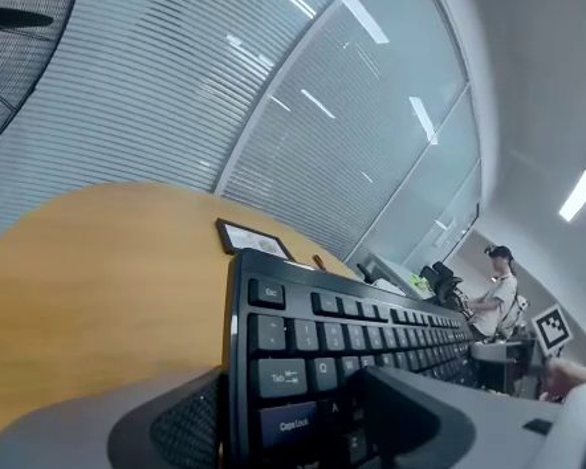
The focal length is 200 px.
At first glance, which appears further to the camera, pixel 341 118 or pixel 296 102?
pixel 341 118

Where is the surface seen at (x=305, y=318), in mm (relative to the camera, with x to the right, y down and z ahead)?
(7, 43, 97)

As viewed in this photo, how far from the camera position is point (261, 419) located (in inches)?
2.31

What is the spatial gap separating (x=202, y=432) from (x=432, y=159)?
1849mm

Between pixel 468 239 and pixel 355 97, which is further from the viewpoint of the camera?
pixel 468 239

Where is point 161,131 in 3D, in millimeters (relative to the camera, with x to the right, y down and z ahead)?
(-440, -365, 596)

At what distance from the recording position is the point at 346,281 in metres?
0.121

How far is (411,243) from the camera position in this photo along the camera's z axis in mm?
1966

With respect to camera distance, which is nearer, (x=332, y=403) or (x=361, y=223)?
(x=332, y=403)

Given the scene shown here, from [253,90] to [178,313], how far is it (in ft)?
2.533

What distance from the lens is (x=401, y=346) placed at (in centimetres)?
11.1

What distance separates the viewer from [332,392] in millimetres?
79

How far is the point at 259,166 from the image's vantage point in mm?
842

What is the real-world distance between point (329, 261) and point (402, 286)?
0.987 m

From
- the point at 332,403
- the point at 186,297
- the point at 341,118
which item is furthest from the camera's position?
the point at 341,118

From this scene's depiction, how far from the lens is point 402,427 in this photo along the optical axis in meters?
0.050

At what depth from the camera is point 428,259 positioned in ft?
8.492

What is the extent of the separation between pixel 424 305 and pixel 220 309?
0.254 metres

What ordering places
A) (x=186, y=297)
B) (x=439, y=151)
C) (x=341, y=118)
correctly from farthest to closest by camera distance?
(x=439, y=151) → (x=341, y=118) → (x=186, y=297)

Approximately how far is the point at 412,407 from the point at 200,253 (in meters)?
0.378

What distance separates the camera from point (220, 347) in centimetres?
20.8

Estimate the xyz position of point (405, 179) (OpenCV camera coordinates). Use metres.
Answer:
(0.794, -0.417, 1.338)

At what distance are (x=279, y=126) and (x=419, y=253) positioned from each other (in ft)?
7.612
